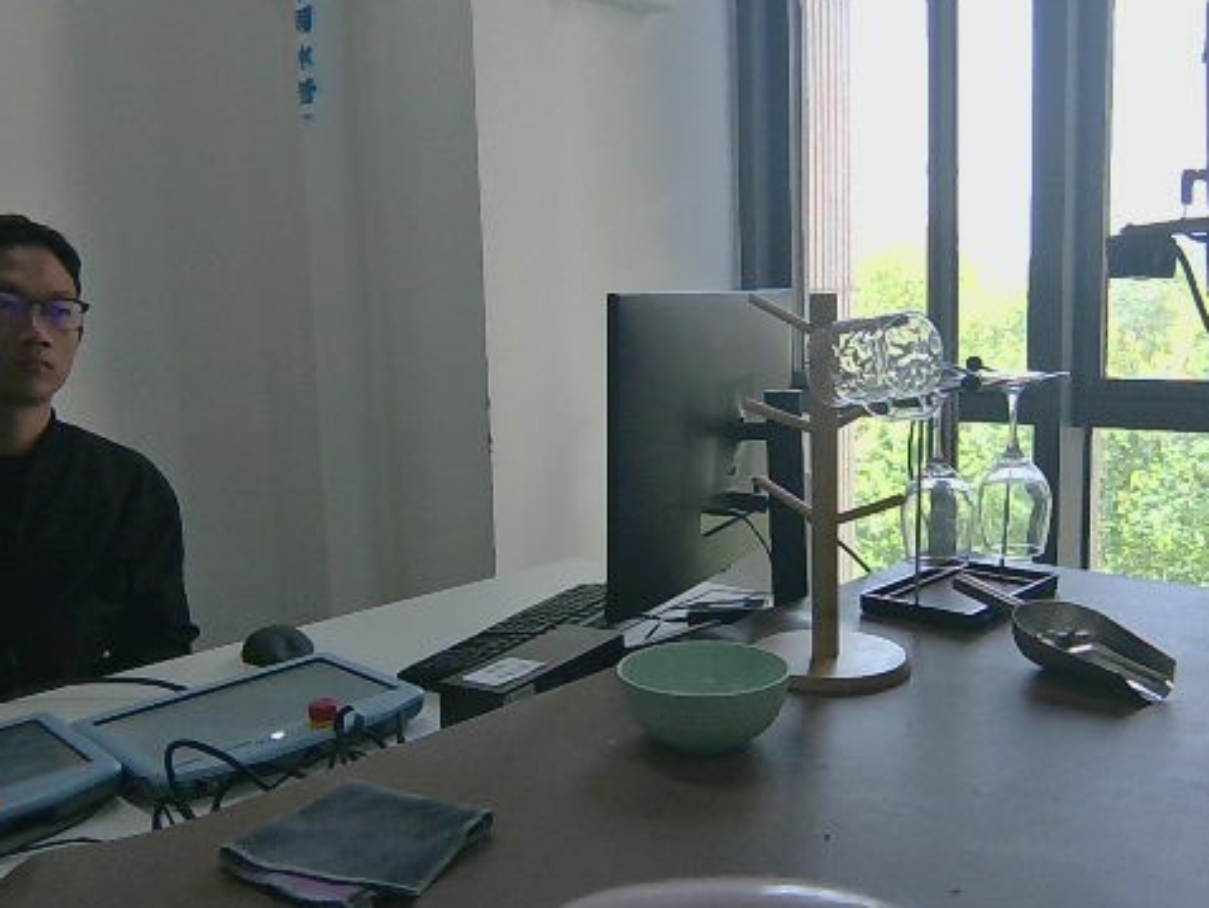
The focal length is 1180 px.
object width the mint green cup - 11.8 cm
